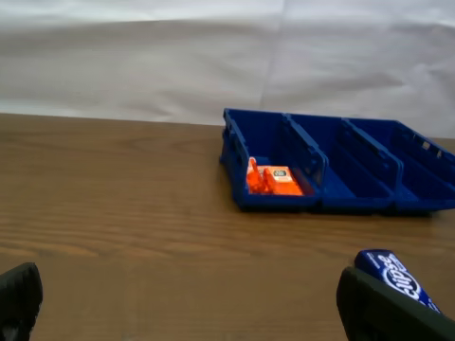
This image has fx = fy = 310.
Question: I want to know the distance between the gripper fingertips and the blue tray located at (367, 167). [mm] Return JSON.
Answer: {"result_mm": 422}

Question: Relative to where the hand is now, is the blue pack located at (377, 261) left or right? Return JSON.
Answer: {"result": "right"}

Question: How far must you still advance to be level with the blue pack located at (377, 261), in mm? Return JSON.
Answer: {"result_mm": 174}

